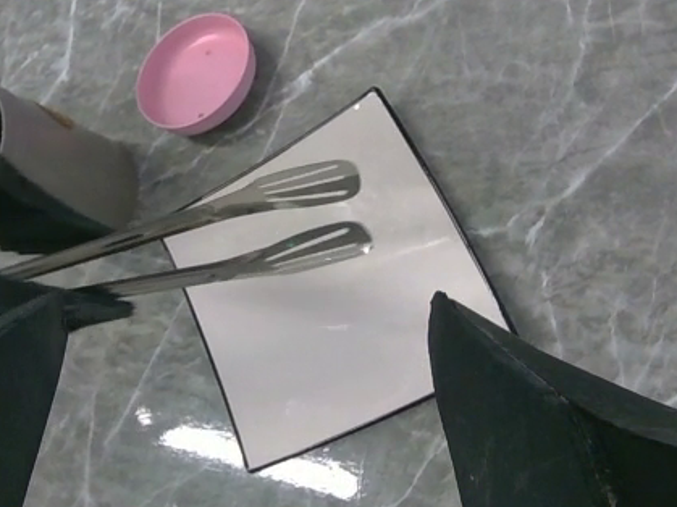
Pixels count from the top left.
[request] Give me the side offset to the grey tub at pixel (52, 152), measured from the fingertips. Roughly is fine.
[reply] 160 millimeters to the left
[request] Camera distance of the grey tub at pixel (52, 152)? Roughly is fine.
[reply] 484 millimeters
